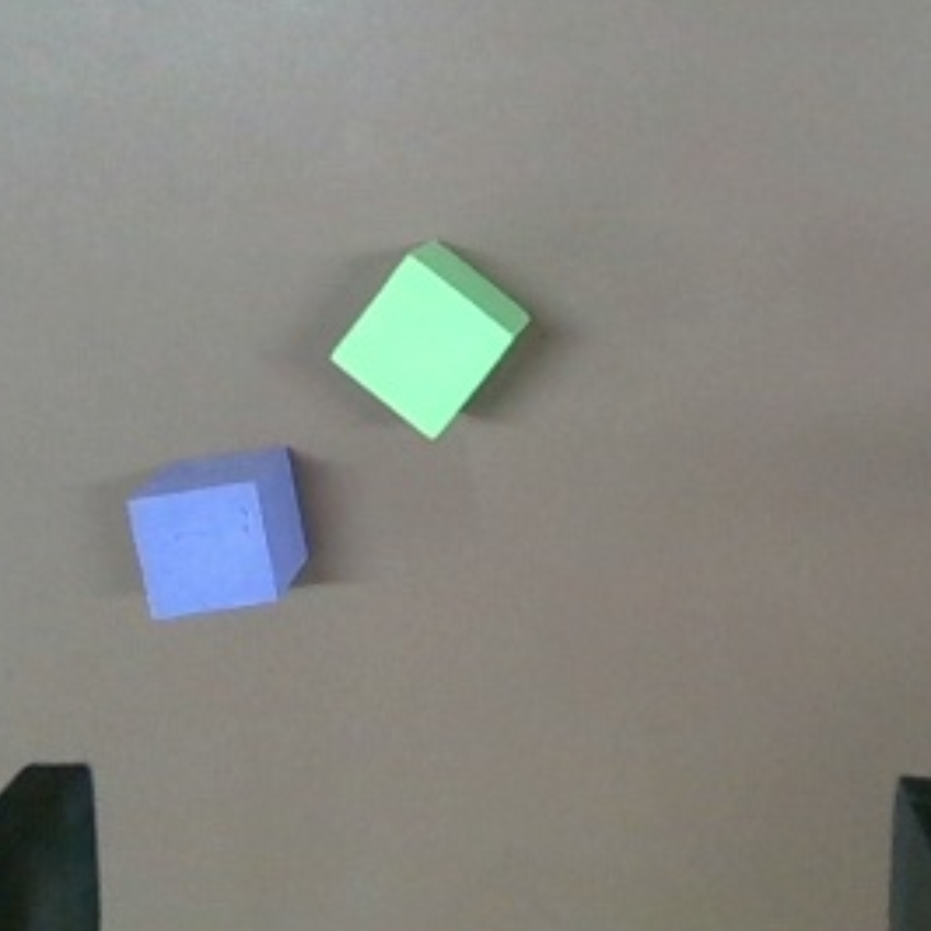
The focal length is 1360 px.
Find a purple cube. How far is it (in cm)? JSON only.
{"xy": [215, 526], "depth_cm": 62.4}
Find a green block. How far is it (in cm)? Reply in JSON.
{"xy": [435, 334], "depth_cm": 60.1}
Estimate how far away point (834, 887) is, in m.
0.708
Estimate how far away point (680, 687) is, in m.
0.691
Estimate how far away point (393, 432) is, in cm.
67.1
